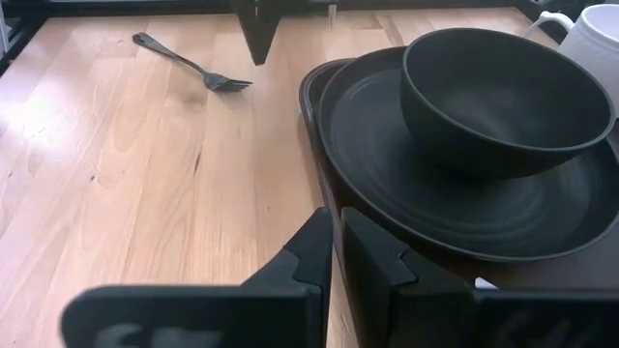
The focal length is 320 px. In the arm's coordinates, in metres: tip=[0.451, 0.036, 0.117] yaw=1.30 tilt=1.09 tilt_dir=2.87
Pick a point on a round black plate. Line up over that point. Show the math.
Round black plate: at (534, 217)
Spot straight below the gripper: (324, 332)
Gap right in the image ≈ 0.166 m
Gap up in the image ≈ 0.080 m
Image right, in the arm's axes = (cos(yaw), sin(yaw)) = (cos(1.30), sin(1.30)) = (0.267, 0.964)
Image up, in the arm's axes = (-sin(yaw), cos(yaw)) = (-0.964, 0.267)
Move = gap right * image right + gap up * image up = 0.166 * (0.267, 0.964) + 0.080 * (-0.964, 0.267) = (-0.033, 0.181) m
Target = tip + move = (0.451, 0.036) + (-0.033, 0.181) = (0.418, 0.217) m
Distance to move = sqrt((-0.033)^2 + 0.181^2) = 0.184 m
Lined up already (within 0.02 m)? 0.184 >= 0.02, so no
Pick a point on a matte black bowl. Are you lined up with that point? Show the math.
Matte black bowl: at (508, 109)
Spot straight below the gripper: (324, 332)
Gap right in the image ≈ 0.164 m
Gap up in the image ≈ 0.170 m
Image right, in the arm's axes = (cos(yaw), sin(yaw)) = (cos(1.30), sin(1.30)) = (0.267, 0.964)
Image up, in the arm's axes = (-sin(yaw), cos(yaw)) = (-0.964, 0.267)
Move = gap right * image right + gap up * image up = 0.164 * (0.267, 0.964) + 0.170 * (-0.964, 0.267) = (-0.120, 0.203) m
Target = tip + move = (0.451, 0.036) + (-0.120, 0.203) = (0.331, 0.239) m
Distance to move = sqrt((-0.120)^2 + 0.203^2) = 0.236 m
Lined up (within 0.02 m)? 0.236 >= 0.02, so no
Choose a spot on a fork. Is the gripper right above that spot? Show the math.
Fork: at (218, 82)
Spot straight below the gripper: (324, 332)
Gap right in the image ≈ -0.116 m
Gap up in the image ≈ 0.254 m
Image right, in the arm's axes = (cos(yaw), sin(yaw)) = (cos(1.30), sin(1.30)) = (0.267, 0.964)
Image up, in the arm's axes = (-sin(yaw), cos(yaw)) = (-0.964, 0.267)
Move = gap right * image right + gap up * image up = -0.116 * (0.267, 0.964) + 0.254 * (-0.964, 0.267) = (-0.276, -0.044) m
Target = tip + move = (0.451, 0.036) + (-0.276, -0.044) = (0.175, -0.008) m
Distance to move = sqrt((-0.276)^2 + (-0.044)^2) = 0.279 m
Lined up (within 0.02 m)? 0.279 >= 0.02, so no
